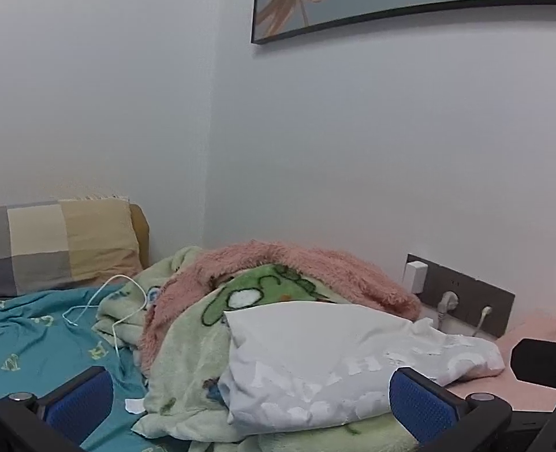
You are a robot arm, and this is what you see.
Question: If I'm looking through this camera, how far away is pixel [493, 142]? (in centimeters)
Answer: 73.1 cm

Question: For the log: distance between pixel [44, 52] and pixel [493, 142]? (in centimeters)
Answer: 136.5 cm

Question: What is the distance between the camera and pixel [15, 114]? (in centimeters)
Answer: 122.0 cm

